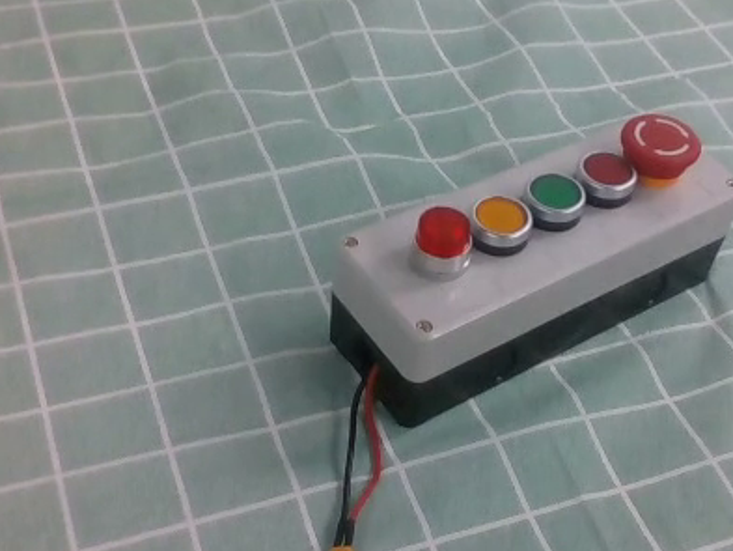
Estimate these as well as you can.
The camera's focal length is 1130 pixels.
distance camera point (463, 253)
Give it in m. Approximately 0.493 metres.
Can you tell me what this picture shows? A grey and black control box with a row of coloured buttons, including a red mushroom-shaped one, sits on a pale green cloth with a white grid pattern, with a black and a red wire coming out of one end.
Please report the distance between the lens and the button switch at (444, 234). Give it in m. It's roughly 0.491 metres from the lens.
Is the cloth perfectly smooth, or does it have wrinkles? The cloth is spread out but has some wrinkles in it.
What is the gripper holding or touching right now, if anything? No gripper is visible in the picture, so nothing can be seen being held or touched.
